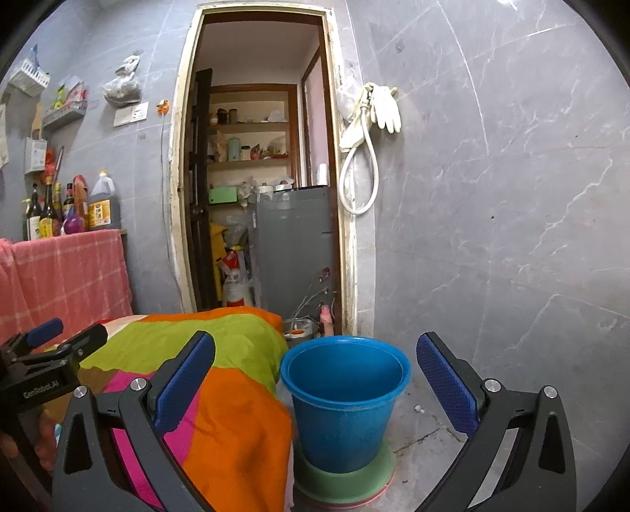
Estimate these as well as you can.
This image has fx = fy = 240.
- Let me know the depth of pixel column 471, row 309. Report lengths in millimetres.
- Approx. 562 millimetres
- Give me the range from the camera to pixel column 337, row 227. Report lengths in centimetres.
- Approx. 109.2 centimetres
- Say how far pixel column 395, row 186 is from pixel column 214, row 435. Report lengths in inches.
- Approx. 36.2 inches
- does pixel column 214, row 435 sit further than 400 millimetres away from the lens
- No
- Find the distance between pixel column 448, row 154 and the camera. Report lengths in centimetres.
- Approx. 57.3 centimetres
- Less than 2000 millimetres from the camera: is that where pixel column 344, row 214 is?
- Yes
